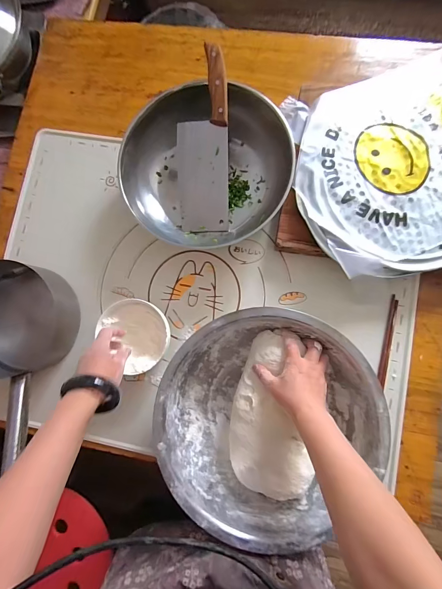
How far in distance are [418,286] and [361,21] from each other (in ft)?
4.127

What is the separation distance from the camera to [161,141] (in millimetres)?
608

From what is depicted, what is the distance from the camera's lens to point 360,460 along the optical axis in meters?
0.359

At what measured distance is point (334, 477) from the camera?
1.141 ft

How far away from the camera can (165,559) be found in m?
0.486

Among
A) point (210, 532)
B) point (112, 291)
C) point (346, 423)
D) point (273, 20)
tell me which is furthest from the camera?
point (273, 20)

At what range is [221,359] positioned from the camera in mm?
567

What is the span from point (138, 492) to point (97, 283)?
0.483 m

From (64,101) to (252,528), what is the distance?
2.928 feet

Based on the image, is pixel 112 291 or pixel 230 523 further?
pixel 112 291

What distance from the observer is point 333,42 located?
62.3 cm

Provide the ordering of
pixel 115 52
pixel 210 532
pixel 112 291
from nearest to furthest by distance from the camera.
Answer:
pixel 210 532 → pixel 112 291 → pixel 115 52

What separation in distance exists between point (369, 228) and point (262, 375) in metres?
0.304

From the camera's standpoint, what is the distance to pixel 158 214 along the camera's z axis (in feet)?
1.967

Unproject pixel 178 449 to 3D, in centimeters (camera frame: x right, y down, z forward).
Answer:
(-6.9, 25.3, 50.1)

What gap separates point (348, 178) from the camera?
0.536 metres

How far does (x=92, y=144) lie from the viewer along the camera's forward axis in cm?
65.6

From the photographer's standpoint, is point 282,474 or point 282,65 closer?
point 282,474

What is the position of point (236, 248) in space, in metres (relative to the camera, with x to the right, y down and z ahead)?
(0.031, -0.089, 0.597)

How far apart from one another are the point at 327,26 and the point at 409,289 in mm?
1249

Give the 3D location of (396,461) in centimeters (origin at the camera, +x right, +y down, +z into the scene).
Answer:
(29.7, 28.4, 52.2)

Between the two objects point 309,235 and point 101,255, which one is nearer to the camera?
point 309,235

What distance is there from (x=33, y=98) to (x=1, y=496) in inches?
30.44
